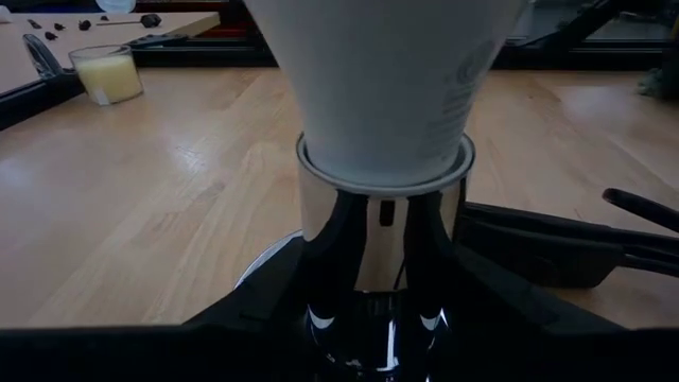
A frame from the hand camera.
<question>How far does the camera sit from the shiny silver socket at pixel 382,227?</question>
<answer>76 mm.</answer>
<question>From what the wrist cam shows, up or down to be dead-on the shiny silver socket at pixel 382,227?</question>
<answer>Up.</answer>
